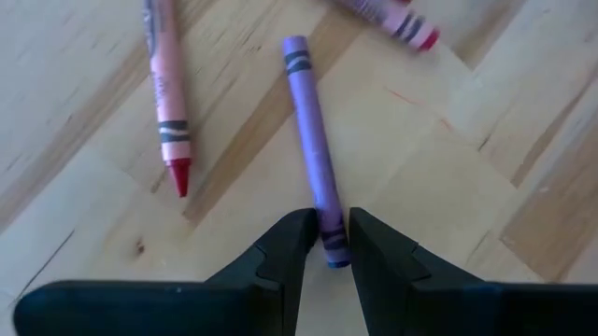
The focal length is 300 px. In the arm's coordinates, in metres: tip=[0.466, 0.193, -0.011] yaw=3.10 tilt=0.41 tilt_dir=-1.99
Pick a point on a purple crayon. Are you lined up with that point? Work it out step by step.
Purple crayon: at (316, 155)
Where the gripper would land: (329, 223)
Error right in the image ≈ -0.006 m
Error up in the image ≈ 0.024 m
Image right, in the arm's axes = (cos(yaw), sin(yaw)) = (cos(3.10), sin(3.10)) = (-0.999, 0.042)
Image up, in the arm's axes = (-sin(yaw), cos(yaw)) = (-0.042, -0.999)
Move = error right × image right + error up × image up = -0.006 × (-0.999, 0.042) + 0.024 × (-0.042, -0.999) = (0.005, -0.024) m
Goal = tip + move = (0.466, 0.193) + (0.005, -0.024) = (0.471, 0.169) m
Distance to move = √(0.005² + (-0.024)²) = 0.025 m
Lined up (within 0.02 m)? 0.025 ≥ 0.02, so no
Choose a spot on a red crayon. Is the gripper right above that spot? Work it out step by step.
Red crayon: at (169, 112)
Where the gripper would land: (329, 223)
Error right in the image ≈ -0.052 m
Error up in the image ≈ 0.036 m
Image right, in the arm's axes = (cos(yaw), sin(yaw)) = (cos(3.10), sin(3.10)) = (-0.999, 0.042)
Image up, in the arm's axes = (-sin(yaw), cos(yaw)) = (-0.042, -0.999)
Move = error right × image right + error up × image up = -0.052 × (-0.999, 0.042) + 0.036 × (-0.042, -0.999) = (0.050, -0.038) m
Goal = tip + move = (0.466, 0.193) + (0.050, -0.038) = (0.516, 0.155) m
Distance to move = √(0.050² + (-0.038)²) = 0.063 m
Lined up (within 0.02 m)? 0.063 ≥ 0.02, so no
